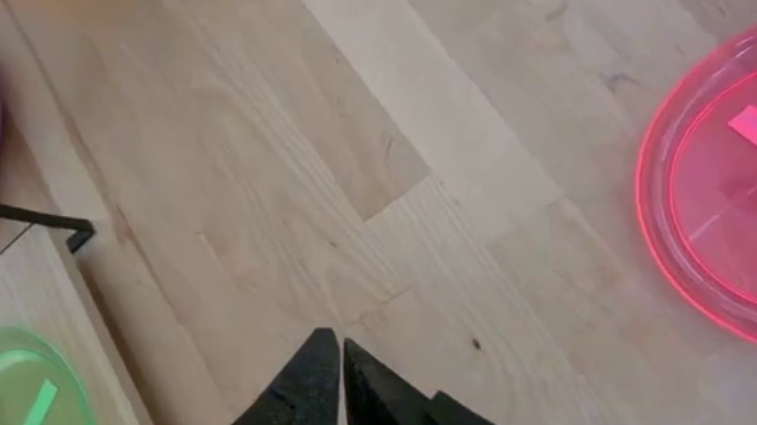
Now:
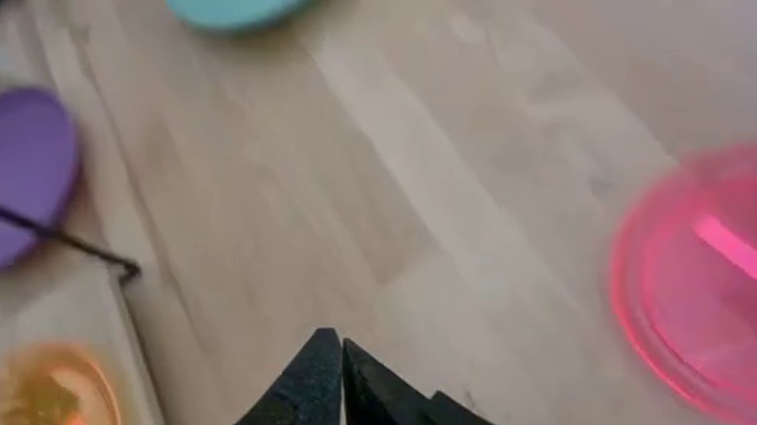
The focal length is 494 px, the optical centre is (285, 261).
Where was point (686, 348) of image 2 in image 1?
[716, 264]
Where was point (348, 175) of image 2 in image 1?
[316, 92]
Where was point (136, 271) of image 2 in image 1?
[88, 232]
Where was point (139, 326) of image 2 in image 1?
[101, 289]
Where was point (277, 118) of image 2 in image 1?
[226, 28]
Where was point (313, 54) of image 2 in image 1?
out of view
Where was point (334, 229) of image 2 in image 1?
[306, 158]
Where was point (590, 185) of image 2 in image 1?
[604, 78]
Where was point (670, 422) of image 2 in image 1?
[697, 347]
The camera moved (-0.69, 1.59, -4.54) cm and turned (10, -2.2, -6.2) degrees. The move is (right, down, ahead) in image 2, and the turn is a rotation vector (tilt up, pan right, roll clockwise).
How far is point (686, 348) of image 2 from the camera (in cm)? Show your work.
In image 1: (716, 264)
Lens distortion: small
Without the rotation = (716, 264) rotated by (-10, 2.2, 6.2) degrees = (754, 404)
Parallax in x = 754 - 686 = 68 px
Pixels from centre = 754 - 285 = 469 px
Depth = (focal length · move right - pixels from centre · move ahead) / parallax = (494 · (-0.69) - 469 · (-4.54)) / 68 = (-340.86 - (-2129.26)) / 68 = 1788.4 / 68 = 26.3 cm
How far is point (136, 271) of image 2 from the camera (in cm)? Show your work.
In image 1: (88, 232)
Lens distortion: small
Without the rotation = (88, 232) rotated by (-10, 2.2, 6.2) degrees = (109, 298)
Parallax in x = 109 - 136 = -27 px
Pixels from centre = 109 - 285 = -176 px
Depth = (focal length · move right - pixels from centre · move ahead) / parallax = (494 · (-0.69) - (-176) · (-4.54)) / (-27) = (-340.86 - 799.04) / (-27) = -1139.9 / (-27) = 42.2 cm
